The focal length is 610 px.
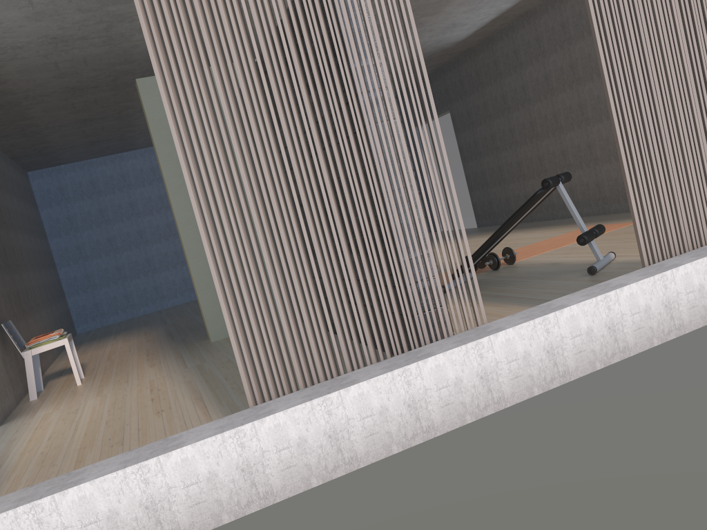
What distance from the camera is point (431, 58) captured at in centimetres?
931

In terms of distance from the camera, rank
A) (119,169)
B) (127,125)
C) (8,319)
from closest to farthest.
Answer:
(8,319), (127,125), (119,169)

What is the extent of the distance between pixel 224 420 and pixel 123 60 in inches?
181

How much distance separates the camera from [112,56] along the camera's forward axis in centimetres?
556

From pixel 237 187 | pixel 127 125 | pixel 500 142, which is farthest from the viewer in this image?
pixel 500 142

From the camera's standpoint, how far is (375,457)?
2.33m

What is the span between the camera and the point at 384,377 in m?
2.34

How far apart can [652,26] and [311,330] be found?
227 centimetres

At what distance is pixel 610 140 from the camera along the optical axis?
7285 millimetres

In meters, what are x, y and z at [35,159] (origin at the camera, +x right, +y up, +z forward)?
(-4.76, 1.58, 9.16)

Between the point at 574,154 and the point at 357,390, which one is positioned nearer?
the point at 357,390

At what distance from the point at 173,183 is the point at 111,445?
298 centimetres

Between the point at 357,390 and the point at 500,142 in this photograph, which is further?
the point at 500,142

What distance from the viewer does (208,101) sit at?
7.63 ft

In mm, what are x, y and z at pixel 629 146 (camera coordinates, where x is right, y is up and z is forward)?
(1355, 582, 3008)

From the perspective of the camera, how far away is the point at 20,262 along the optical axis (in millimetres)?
7123

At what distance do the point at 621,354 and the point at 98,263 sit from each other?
370 inches

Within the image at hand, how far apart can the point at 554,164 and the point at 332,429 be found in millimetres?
6961

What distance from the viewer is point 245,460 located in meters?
2.16

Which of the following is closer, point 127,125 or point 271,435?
point 271,435

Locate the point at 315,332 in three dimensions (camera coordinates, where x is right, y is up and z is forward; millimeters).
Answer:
(-151, -271, 2463)

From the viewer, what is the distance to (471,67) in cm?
946

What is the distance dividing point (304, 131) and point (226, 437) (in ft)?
7.79
